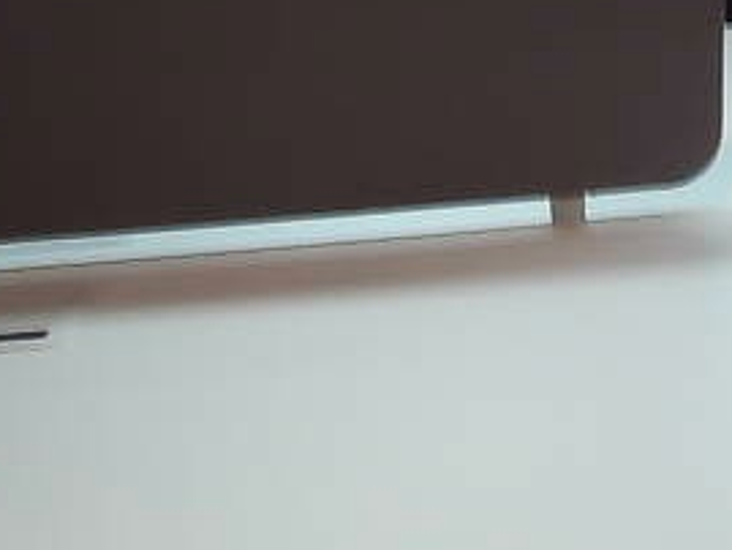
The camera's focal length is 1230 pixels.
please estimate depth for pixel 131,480 Its depth is about 548 millimetres.
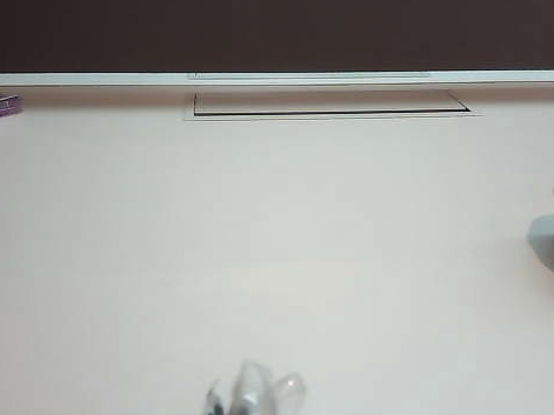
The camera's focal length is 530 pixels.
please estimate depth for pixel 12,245 Its depth is about 426 millimetres.
